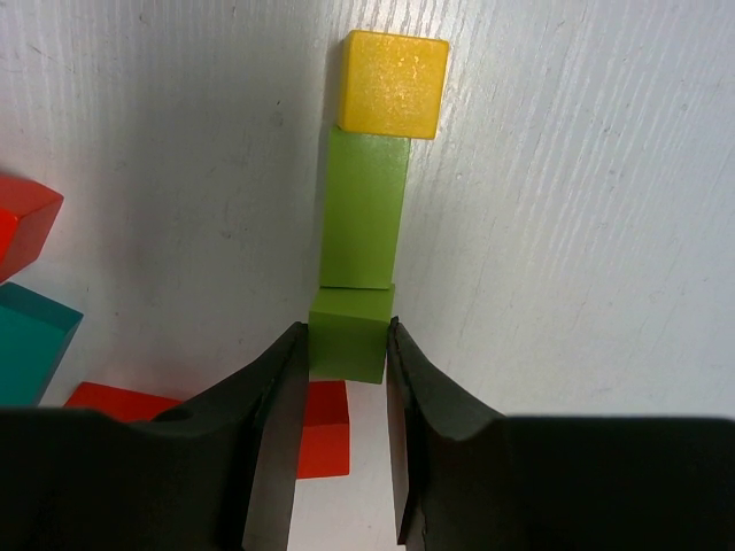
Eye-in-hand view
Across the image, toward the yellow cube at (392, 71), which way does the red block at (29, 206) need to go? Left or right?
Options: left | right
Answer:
right
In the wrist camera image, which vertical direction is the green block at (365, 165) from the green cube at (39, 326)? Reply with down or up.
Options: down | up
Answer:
up
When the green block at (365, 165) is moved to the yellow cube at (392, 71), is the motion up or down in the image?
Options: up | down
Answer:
up
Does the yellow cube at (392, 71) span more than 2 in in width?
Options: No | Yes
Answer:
No
